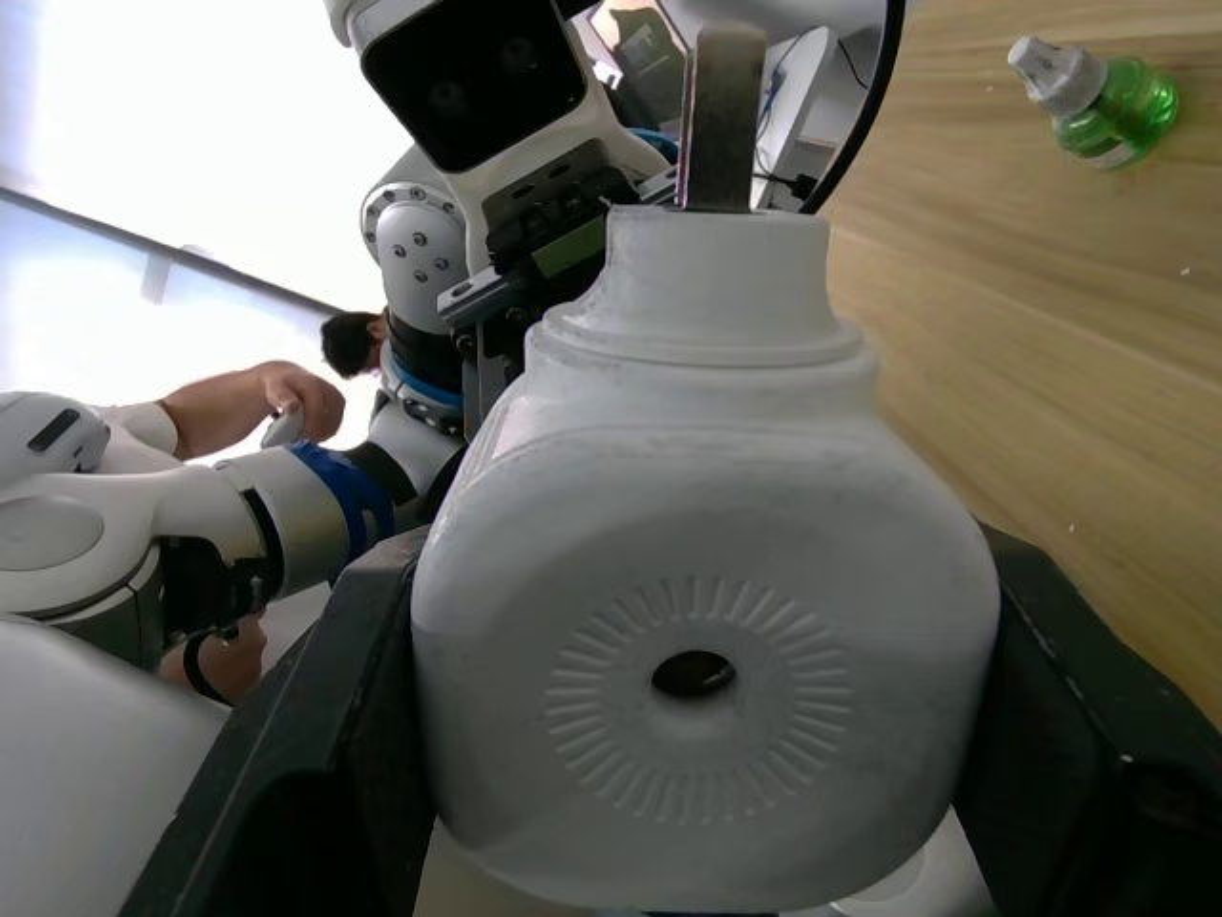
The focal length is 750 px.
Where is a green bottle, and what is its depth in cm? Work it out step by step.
Pixel: (1114, 109)
Opposite edges: (1028, 94), (1170, 124)
Size in the image = sqrt((1170 - 1028)^2 + (124 - 94)^2) = 145 px
Real size ≈ 6.4 cm
Distance from the camera = focal length * real size / size in the image = 750 * 6.4 / 145 = 33.1 cm
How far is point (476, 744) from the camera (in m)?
0.07
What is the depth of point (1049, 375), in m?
0.35
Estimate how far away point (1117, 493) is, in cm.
30.2
